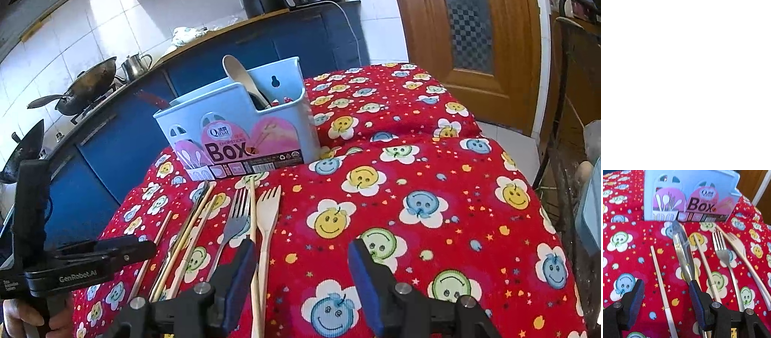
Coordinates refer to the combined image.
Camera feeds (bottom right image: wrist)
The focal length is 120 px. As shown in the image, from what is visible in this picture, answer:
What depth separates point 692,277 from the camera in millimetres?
148

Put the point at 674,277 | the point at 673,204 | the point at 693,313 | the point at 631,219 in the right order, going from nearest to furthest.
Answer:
the point at 693,313 < the point at 674,277 < the point at 673,204 < the point at 631,219

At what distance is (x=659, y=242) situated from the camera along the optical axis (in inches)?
6.71

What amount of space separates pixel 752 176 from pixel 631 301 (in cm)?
162.1

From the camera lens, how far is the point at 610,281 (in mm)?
119

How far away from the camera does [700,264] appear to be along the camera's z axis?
167mm

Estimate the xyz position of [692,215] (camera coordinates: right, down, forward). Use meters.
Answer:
(0.012, -0.070, 0.207)

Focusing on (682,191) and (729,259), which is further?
(729,259)

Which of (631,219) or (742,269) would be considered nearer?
(742,269)

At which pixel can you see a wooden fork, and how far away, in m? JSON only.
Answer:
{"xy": [739, 244], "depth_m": 0.201}

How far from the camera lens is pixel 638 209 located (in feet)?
0.718

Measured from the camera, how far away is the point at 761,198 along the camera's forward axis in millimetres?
1100

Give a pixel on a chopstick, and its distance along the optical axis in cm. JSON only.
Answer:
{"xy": [661, 284], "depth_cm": 13.6}

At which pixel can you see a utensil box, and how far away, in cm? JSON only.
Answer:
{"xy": [690, 198], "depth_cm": 17.2}

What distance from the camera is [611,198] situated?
204 millimetres

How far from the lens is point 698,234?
0.197 meters

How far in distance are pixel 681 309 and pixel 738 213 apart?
1.004 feet

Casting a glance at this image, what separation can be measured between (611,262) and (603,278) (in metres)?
0.025

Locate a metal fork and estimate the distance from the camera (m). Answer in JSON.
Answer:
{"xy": [724, 255], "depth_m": 0.187}

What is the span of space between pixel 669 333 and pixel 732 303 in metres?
0.091

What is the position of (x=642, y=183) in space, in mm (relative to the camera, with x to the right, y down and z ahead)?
(-118, -203, 271)
